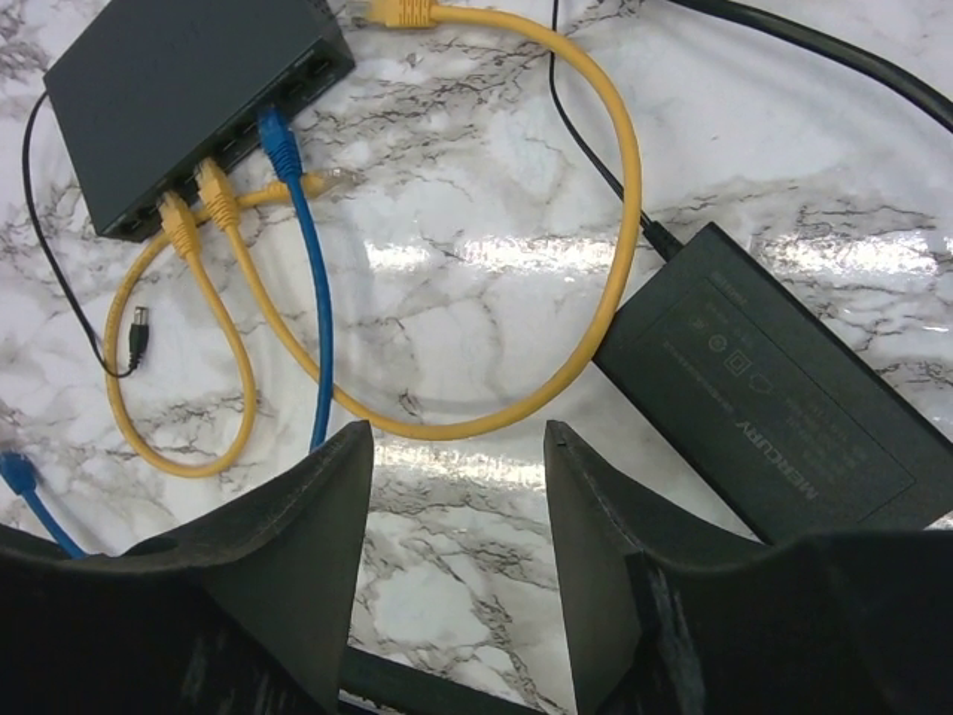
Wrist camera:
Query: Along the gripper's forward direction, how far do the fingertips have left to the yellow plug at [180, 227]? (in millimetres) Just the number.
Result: 152
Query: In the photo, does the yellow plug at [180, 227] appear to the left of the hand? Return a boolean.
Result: true
